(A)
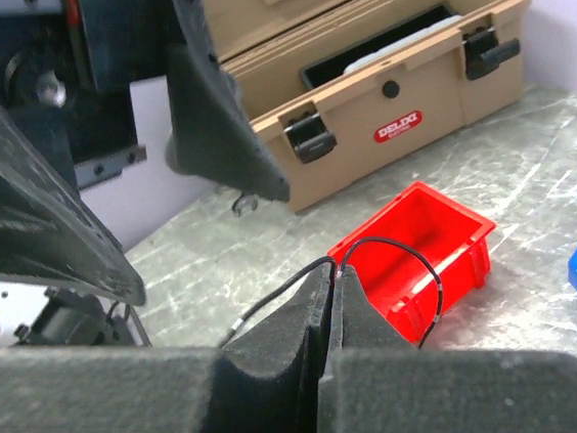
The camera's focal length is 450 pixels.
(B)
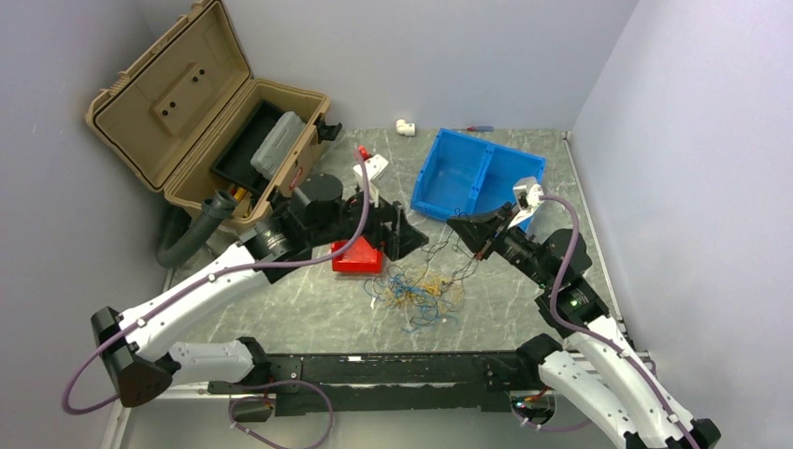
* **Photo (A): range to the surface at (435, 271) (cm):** 42
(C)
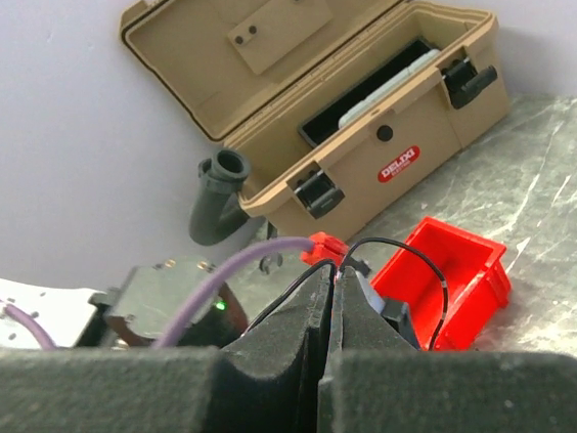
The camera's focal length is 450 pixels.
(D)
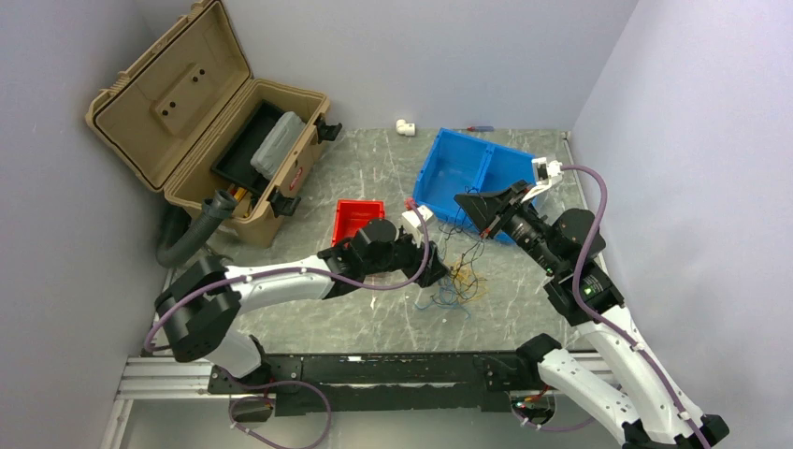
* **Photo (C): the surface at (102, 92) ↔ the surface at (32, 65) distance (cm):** 10
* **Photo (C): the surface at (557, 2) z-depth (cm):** 56
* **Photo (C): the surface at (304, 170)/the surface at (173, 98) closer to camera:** surface at (304, 170)
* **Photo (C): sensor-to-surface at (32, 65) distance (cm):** 69
